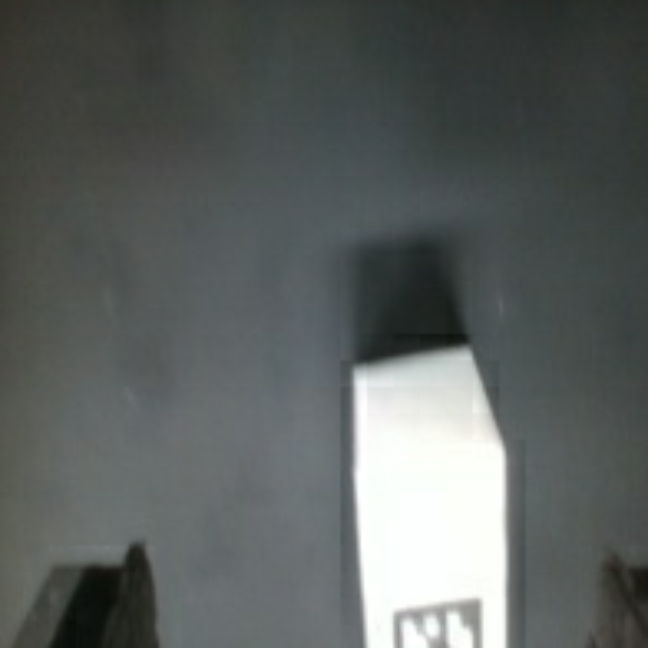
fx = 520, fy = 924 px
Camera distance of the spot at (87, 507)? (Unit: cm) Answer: 14.4 centimetres
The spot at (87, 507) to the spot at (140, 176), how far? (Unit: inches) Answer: 2.1 inches
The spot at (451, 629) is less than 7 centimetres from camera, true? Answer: no
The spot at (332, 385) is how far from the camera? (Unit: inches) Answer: 5.3 inches
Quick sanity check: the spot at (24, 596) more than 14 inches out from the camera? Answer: no
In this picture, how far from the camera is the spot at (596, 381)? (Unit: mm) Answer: 133 millimetres
